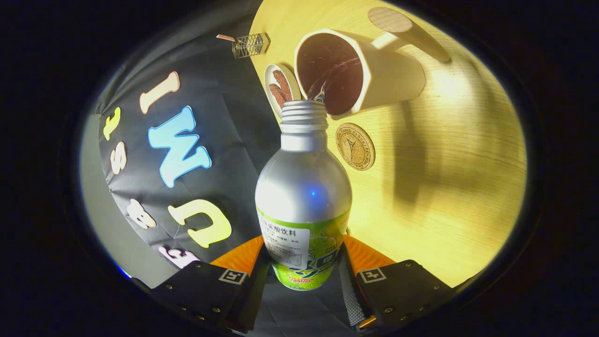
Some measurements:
When the coaster seen at 354,146 and the point at 250,156 are compared by distance to the camera, the closer is the coaster seen at 354,146.
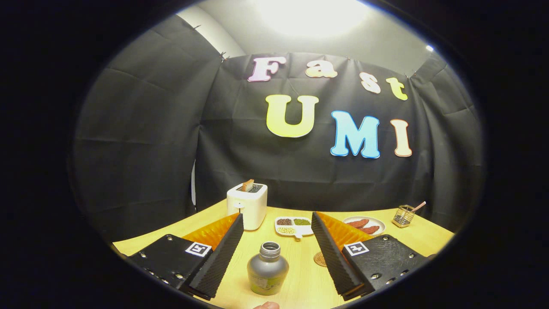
When the point at 371,240 and the point at 318,216 are compared by distance to the camera, the closer is the point at 371,240.
